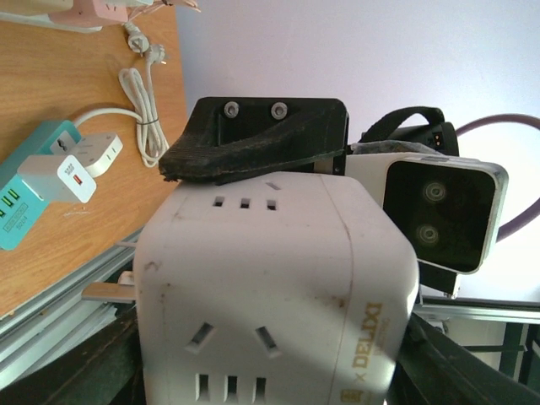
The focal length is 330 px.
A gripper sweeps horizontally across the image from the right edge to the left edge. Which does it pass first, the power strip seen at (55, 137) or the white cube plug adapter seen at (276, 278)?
The white cube plug adapter.
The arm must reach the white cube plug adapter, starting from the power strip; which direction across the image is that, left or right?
Right.
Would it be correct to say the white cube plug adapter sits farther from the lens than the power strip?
No.
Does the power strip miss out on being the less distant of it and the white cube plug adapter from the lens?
Yes.
